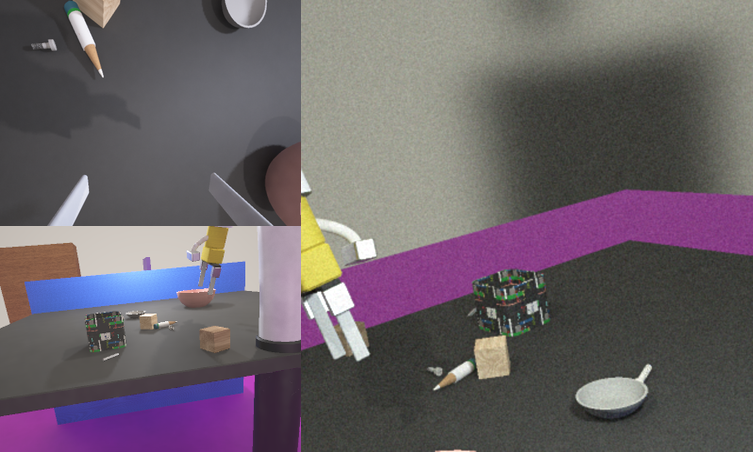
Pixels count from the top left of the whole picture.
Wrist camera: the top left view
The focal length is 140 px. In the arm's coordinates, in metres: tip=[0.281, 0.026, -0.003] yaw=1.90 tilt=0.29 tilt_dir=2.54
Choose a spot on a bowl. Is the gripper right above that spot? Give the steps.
Bowl: pixel (244, 5)
Spot straight below the gripper: (126, 155)
Gap right in the picture: about 0.198 m
Gap up in the picture: about 0.239 m
Picture right, in the arm's axes = (cos(yaw), sin(yaw)) = (cos(1.90), sin(1.90)) = (-0.323, 0.946)
Picture up, in the arm's axes = (-sin(yaw), cos(yaw)) = (-0.946, -0.323)
Move = gap right * picture right + gap up * picture up = 0.198 * (-0.323, 0.946) + 0.239 * (-0.946, -0.323) = (-0.290, 0.110) m
Target = tip + move = (0.281, 0.026) + (-0.290, 0.110) = (-0.009, 0.136) m
Length of the move = sqrt((-0.290)^2 + 0.110^2) = 0.310 m
Lined up (within 0.02 m)? 0.310 >= 0.02, so no
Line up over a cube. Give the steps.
Cube: pixel (97, 1)
Spot straight below the gripper: (126, 155)
Gap right in the picture: about -0.036 m
Gap up in the picture: about 0.174 m
Picture right, in the arm's axes = (cos(yaw), sin(yaw)) = (cos(1.90), sin(1.90)) = (-0.323, 0.946)
Picture up, in the arm's axes = (-sin(yaw), cos(yaw)) = (-0.946, -0.323)
Move = gap right * picture right + gap up * picture up = -0.036 * (-0.323, 0.946) + 0.174 * (-0.946, -0.323) = (-0.153, -0.090) m
Target = tip + move = (0.281, 0.026) + (-0.153, -0.090) = (0.128, -0.064) m
Length of the move = sqrt((-0.153)^2 + (-0.090)^2) = 0.178 m
Lined up to begin with (within 0.02 m)? 0.178 >= 0.02, so no
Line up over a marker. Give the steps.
Marker: pixel (82, 32)
Spot straight below the gripper: (126, 155)
Gap right in the picture: about -0.052 m
Gap up in the picture: about 0.151 m
Picture right, in the arm's axes = (cos(yaw), sin(yaw)) = (cos(1.90), sin(1.90)) = (-0.323, 0.946)
Picture up, in the arm's axes = (-sin(yaw), cos(yaw)) = (-0.946, -0.323)
Move = gap right * picture right + gap up * picture up = -0.052 * (-0.323, 0.946) + 0.151 * (-0.946, -0.323) = (-0.126, -0.098) m
Target = tip + move = (0.281, 0.026) + (-0.126, -0.098) = (0.155, -0.072) m
Length of the move = sqrt((-0.126)^2 + (-0.098)^2) = 0.160 m
Lined up to begin with (within 0.02 m)? 0.160 >= 0.02, so no
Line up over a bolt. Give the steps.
Bolt: pixel (45, 45)
Spot straight below the gripper: (126, 155)
Gap right in the picture: about -0.094 m
Gap up in the picture: about 0.135 m
Picture right, in the arm's axes = (cos(yaw), sin(yaw)) = (cos(1.90), sin(1.90)) = (-0.323, 0.946)
Picture up, in the arm's axes = (-sin(yaw), cos(yaw)) = (-0.946, -0.323)
Move = gap right * picture right + gap up * picture up = -0.094 * (-0.323, 0.946) + 0.135 * (-0.946, -0.323) = (-0.097, -0.133) m
Target = tip + move = (0.281, 0.026) + (-0.097, -0.133) = (0.184, -0.107) m
Length of the move = sqrt((-0.097)^2 + (-0.133)^2) = 0.165 m
Lined up to begin with (within 0.02 m)? 0.165 >= 0.02, so no
